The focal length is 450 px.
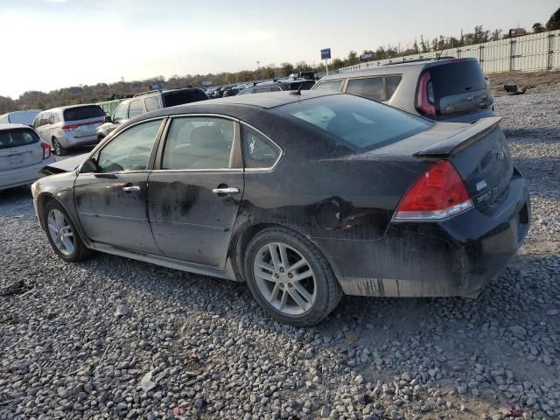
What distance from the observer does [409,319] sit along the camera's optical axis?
320cm

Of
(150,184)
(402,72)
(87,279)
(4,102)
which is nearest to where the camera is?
(150,184)

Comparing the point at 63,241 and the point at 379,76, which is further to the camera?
the point at 379,76

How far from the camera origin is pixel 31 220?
7.37 m

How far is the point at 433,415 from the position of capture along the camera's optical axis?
2.34 metres

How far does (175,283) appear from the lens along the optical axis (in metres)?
4.28

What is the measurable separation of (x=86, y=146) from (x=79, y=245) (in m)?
13.1

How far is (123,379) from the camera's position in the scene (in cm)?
298

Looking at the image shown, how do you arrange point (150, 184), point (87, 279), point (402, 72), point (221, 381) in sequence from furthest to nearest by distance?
point (402, 72) > point (87, 279) > point (150, 184) > point (221, 381)

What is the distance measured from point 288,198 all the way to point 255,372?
1145mm

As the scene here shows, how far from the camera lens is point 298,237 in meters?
3.03

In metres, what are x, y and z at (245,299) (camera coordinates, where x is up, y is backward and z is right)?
(-0.76, -3.82, -0.29)

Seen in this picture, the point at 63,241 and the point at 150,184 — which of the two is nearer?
the point at 150,184

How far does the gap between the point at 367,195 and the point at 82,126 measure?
1546cm

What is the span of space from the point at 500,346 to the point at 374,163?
1.37 m

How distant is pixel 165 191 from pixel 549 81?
75.9 ft

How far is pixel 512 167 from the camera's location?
134 inches

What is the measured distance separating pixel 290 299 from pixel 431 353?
106 cm

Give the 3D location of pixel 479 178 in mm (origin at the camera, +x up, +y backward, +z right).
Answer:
(199, -2801, 1247)

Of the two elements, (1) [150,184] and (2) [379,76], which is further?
(2) [379,76]

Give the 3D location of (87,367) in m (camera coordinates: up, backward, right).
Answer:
(-1.11, -3.14, -1.35)

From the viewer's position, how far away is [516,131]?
996 centimetres

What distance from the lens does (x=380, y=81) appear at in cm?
720
